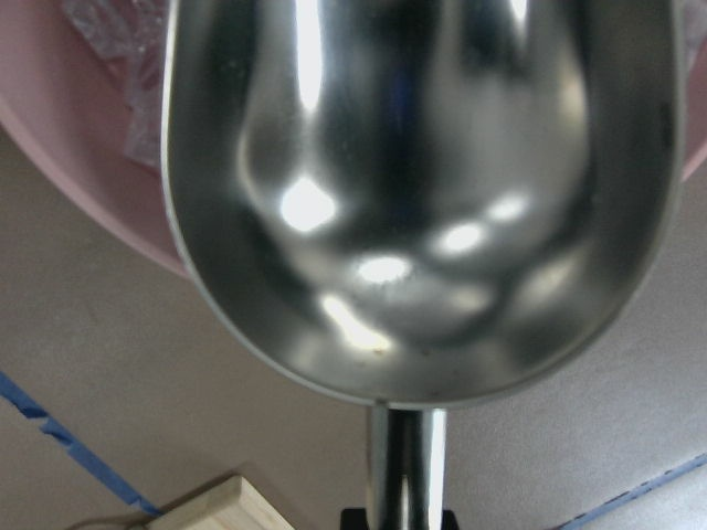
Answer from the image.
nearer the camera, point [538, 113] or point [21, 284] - Point [538, 113]
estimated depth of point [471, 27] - 11.8 cm
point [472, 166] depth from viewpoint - 12.1 cm
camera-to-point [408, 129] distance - 12.2 cm
